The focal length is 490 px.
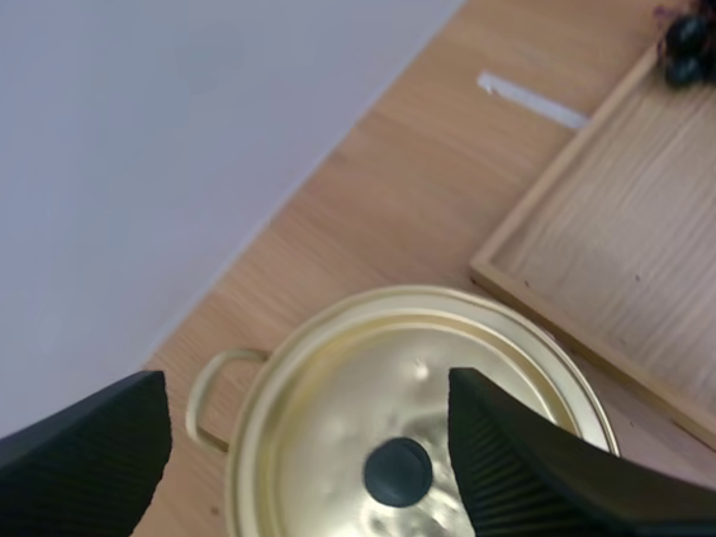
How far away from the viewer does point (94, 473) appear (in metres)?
0.086

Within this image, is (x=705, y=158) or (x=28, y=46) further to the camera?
(x=705, y=158)

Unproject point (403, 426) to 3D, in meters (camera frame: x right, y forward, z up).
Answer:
(0.025, 0.271, -0.087)

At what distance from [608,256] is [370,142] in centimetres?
23.3

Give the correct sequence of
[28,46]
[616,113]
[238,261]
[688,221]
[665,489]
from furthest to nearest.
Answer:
[238,261] > [616,113] > [688,221] > [28,46] > [665,489]

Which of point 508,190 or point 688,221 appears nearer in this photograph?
point 688,221

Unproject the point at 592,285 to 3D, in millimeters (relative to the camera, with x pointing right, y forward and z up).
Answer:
(157, 327, -11)

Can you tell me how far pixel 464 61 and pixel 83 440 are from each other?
1.533ft

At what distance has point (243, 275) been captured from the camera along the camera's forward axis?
0.447 meters

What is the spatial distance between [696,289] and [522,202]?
128 millimetres

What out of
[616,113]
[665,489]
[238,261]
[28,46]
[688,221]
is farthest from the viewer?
[238,261]

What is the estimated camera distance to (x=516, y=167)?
396mm

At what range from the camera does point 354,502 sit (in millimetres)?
263

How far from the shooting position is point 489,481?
8.7cm

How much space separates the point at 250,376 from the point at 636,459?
27.7 centimetres

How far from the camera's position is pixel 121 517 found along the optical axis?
0.312 ft

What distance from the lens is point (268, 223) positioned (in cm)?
46.2

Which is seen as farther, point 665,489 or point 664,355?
point 664,355

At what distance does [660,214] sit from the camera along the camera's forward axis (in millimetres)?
331

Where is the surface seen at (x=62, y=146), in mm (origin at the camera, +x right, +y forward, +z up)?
(-180, 297, 75)

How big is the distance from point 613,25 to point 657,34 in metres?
0.036

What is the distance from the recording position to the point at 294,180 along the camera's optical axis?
0.457 meters

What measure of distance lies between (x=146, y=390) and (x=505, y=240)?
30.9cm
